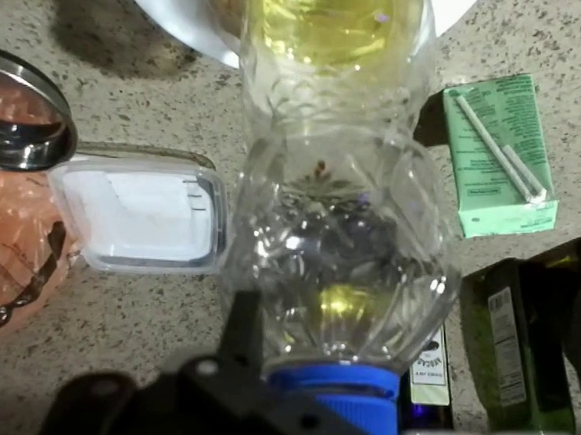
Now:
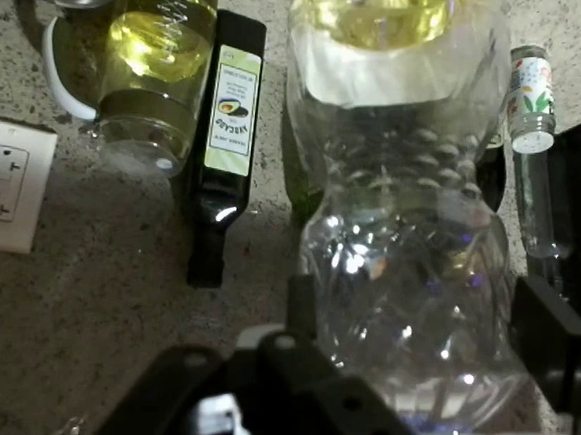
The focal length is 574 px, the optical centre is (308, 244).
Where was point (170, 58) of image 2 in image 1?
hidden
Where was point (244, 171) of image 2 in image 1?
[445, 400]
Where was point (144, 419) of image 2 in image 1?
on the gripper
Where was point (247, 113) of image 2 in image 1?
[438, 346]
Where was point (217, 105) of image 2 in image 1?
hidden
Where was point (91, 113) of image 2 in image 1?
hidden
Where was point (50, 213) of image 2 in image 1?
out of view
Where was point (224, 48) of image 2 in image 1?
hidden
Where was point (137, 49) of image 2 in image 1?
hidden
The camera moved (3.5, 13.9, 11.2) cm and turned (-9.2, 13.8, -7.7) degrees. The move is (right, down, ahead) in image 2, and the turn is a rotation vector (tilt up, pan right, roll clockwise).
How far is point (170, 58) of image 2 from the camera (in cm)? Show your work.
Match in image 1: hidden, so can't triangulate
Depth ≈ 48.3 cm
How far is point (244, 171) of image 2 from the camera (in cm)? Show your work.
Match in image 1: (445, 400)
Lens distortion: small
Corrected for the turn = (445, 400) rotated by (9.2, -13.8, 7.7) degrees = (288, 309)
Shift in y = 309 − 171 = 138 px
Pixels from centre = 309 − 244 = 65 px
Depth = (focal length × move down − pixels from centre × move ahead) / shift = (574 × 13.9 − 65 × 11.2) / 138 = (7978.6 − 728) / 138 = 7250.6 / 138 = 52.5 cm
